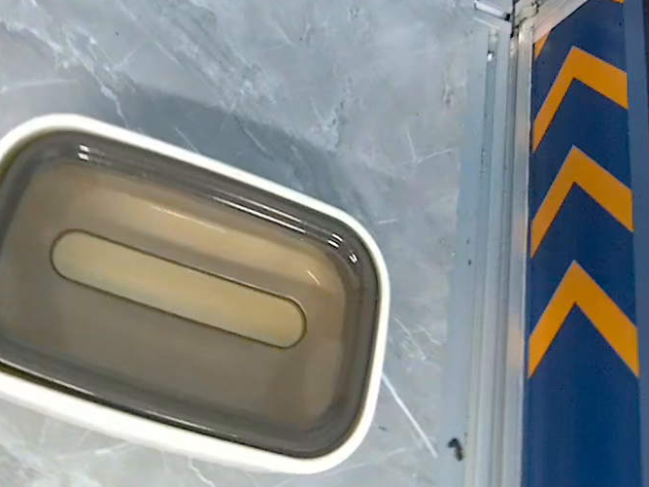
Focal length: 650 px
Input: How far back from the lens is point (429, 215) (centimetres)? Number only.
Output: 44.6
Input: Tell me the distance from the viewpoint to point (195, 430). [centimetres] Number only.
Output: 28.3
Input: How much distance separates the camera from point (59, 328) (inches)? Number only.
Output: 10.8
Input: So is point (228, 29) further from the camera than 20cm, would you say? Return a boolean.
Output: true
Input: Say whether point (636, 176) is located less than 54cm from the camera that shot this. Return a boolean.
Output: true
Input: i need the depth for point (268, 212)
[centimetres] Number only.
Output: 32.5
